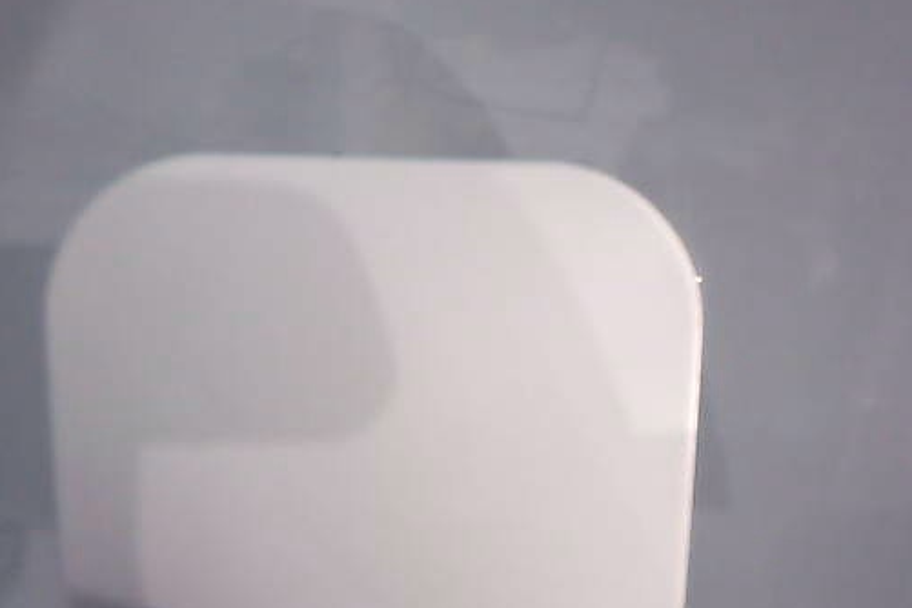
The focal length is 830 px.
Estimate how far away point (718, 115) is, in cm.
17.1
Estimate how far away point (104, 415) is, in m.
0.077
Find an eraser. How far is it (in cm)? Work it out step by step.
Position in the image: (374, 437)
Opposite edges: (53, 458), (694, 458)
Size in the image = 694 - 53 = 641 px
Real size ≈ 6.0 cm
Distance from the camera = focal length * real size / size in the image = 830 * 6.0 / 641 = 7.8 cm
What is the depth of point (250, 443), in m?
0.078
